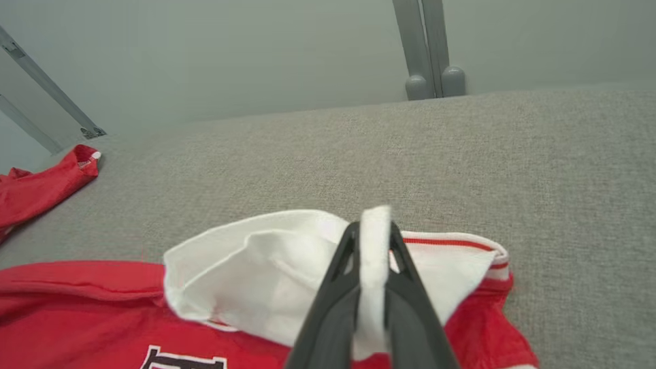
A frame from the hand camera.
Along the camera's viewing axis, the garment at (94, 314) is 22.9 centimeters out.
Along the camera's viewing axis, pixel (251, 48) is 61.7 centimeters out.
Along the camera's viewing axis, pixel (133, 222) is 30.4 centimeters out.
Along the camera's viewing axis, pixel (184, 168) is 34.3 centimeters out.
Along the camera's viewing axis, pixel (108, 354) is 20.3 centimeters out.
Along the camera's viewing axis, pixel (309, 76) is 61.7 centimeters out.
